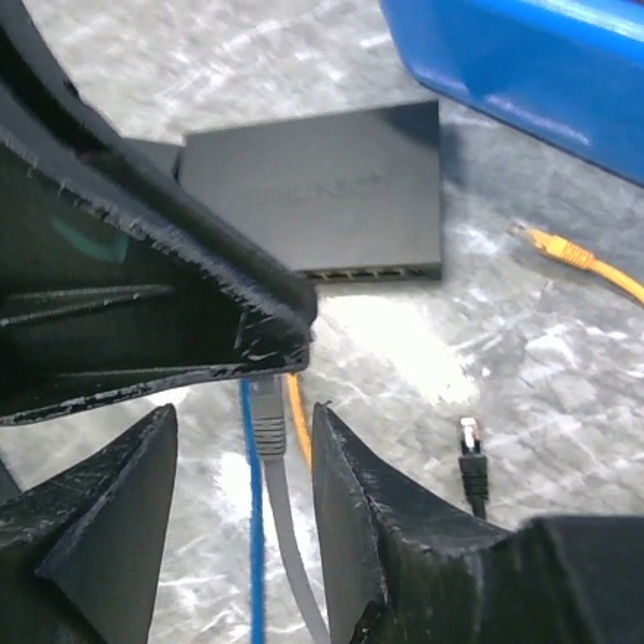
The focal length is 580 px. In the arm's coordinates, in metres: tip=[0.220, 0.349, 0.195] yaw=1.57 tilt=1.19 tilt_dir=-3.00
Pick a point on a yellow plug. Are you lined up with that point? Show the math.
Yellow plug: pixel (552, 245)
Going straight down, the gripper lands at: (255, 426)
Error right in the picture ≈ 0.103 m
Error up in the picture ≈ 0.107 m
Picture right, in the arm's axes = (cos(yaw), sin(yaw)) = (cos(1.57), sin(1.57)) = (0.001, 1.000)
Picture up, in the arm's axes = (-sin(yaw), cos(yaw)) = (-1.000, 0.001)
Move = error right × picture right + error up × picture up = 0.103 × (0.001, 1.000) + 0.107 × (-1.000, 0.001) = (-0.107, 0.103) m
Goal = tip + move = (0.220, 0.349) + (-0.107, 0.103) = (0.113, 0.452) m
Distance to move = √((-0.107)² + 0.103²) = 0.149 m
Lined up (within 0.02 m)? 0.149 ≥ 0.02, so no
